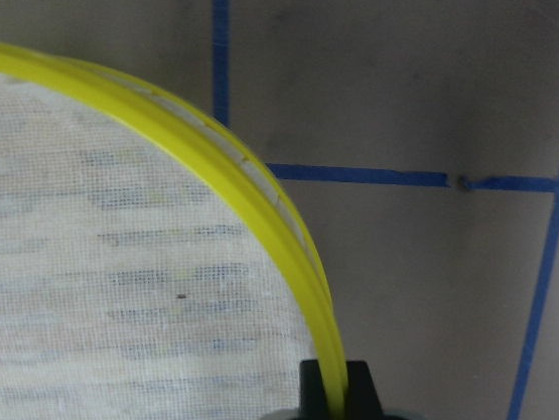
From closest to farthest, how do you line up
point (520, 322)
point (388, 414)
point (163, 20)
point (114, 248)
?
point (388, 414) < point (114, 248) < point (163, 20) < point (520, 322)

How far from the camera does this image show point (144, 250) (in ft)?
0.561

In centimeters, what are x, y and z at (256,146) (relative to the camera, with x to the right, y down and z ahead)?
(-1.5, -4.1, 30.3)

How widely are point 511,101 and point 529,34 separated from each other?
42mm

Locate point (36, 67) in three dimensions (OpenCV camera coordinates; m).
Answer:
(-0.060, -0.035, 0.119)

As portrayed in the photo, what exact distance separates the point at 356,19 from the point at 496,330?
24.3cm

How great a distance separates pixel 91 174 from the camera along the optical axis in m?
0.163

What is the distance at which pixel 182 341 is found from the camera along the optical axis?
0.584 feet

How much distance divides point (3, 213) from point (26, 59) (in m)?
0.072

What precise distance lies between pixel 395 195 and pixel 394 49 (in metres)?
0.094

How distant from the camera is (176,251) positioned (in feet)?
0.561

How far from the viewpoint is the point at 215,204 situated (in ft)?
0.536

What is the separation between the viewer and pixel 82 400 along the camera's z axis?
7.40 inches

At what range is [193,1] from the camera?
0.281m

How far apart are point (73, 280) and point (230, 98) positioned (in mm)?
160

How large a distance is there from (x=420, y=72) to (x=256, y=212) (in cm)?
21.5

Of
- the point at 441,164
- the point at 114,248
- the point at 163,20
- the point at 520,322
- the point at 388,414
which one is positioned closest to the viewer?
the point at 388,414

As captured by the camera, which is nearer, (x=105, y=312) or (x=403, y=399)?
(x=105, y=312)

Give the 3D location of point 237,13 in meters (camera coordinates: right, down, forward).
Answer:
(-0.025, -0.118, 0.283)

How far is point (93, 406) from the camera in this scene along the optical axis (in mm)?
188

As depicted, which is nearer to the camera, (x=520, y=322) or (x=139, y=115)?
(x=139, y=115)

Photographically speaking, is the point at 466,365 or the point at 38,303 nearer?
the point at 38,303

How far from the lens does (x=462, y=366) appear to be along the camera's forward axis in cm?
34.5
